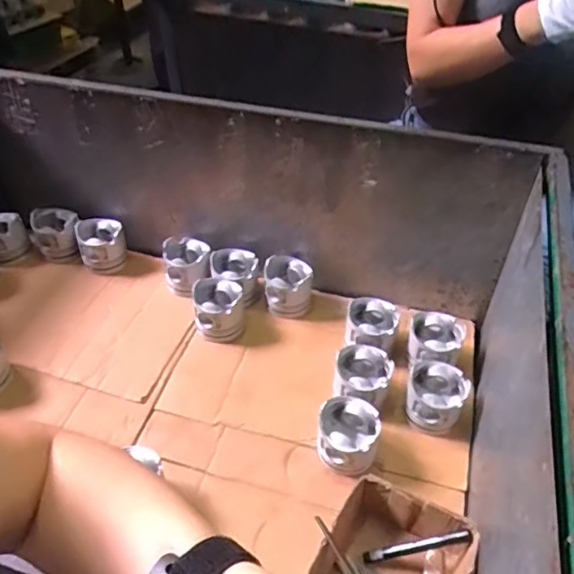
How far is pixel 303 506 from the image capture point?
79.9cm

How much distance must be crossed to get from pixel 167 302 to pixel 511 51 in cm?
72.8

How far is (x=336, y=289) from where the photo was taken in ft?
3.610

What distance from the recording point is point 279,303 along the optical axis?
1041mm

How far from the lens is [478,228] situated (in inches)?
35.64

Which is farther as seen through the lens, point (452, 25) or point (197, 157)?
point (197, 157)

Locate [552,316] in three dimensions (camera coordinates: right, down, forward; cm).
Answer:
(28.5, 3.2, 58.3)

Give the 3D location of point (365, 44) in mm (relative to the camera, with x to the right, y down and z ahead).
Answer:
(186, -576, 1286)

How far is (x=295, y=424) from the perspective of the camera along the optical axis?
881 mm

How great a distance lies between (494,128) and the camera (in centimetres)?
93.9

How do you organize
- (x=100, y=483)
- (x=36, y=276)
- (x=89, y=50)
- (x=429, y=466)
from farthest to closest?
(x=89, y=50) > (x=36, y=276) > (x=429, y=466) > (x=100, y=483)

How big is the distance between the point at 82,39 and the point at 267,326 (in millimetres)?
1821

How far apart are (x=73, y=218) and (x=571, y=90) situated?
0.946 meters

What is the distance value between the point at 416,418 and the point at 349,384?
0.391 ft

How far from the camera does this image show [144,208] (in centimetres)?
117.4

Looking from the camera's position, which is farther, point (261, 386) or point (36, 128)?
point (36, 128)

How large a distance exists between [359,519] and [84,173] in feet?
2.774

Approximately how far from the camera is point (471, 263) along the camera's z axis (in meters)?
0.958

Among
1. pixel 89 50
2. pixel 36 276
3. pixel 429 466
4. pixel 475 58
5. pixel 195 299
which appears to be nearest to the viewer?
pixel 475 58

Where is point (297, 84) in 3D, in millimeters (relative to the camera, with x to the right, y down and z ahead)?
(27, -530, 1421)

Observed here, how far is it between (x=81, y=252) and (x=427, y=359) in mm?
705

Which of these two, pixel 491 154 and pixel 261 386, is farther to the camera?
pixel 261 386

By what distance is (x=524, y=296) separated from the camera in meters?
0.726
